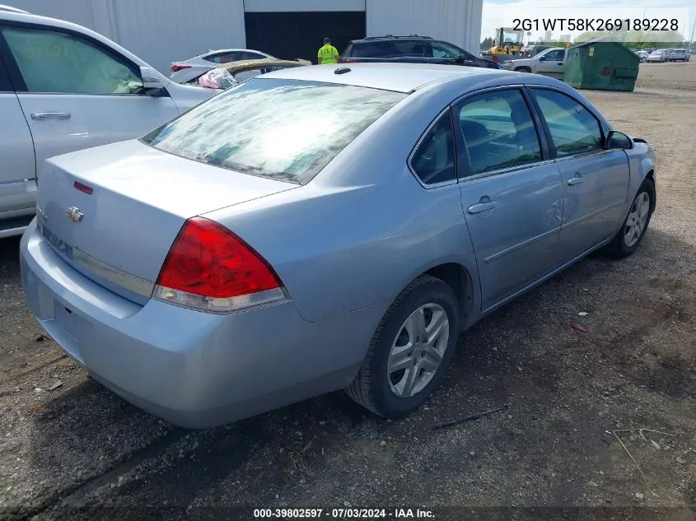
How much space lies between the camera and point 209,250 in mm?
1929

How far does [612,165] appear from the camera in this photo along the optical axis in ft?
13.3

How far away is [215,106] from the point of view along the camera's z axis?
10.5 ft

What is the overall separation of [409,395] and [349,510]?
0.68m

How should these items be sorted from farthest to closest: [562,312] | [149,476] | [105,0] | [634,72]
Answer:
1. [634,72]
2. [105,0]
3. [562,312]
4. [149,476]

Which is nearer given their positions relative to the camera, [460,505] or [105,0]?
[460,505]

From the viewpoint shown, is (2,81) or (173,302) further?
(2,81)

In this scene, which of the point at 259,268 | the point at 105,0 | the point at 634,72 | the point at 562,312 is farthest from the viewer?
the point at 634,72

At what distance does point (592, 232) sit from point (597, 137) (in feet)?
2.19

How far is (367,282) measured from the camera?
226 cm

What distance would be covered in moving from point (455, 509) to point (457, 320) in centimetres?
94

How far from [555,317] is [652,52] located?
7491 centimetres

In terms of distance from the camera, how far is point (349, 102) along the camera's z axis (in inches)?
109

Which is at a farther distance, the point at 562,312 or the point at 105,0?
the point at 105,0

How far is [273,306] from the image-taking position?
6.54 ft

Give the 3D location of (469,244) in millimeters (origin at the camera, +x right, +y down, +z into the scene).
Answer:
(585, -76, 2742)

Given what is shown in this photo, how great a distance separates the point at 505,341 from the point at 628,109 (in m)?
15.1

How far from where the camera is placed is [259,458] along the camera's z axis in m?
2.44

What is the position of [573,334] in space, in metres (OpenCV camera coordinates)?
(1.43, 0.47, 3.59)

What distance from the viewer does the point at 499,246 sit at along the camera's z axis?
117 inches

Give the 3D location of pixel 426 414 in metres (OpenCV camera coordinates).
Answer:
(0.38, 0.75, 2.78)

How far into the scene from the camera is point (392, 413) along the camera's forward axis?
2.65 m

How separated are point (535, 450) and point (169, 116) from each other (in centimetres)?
389
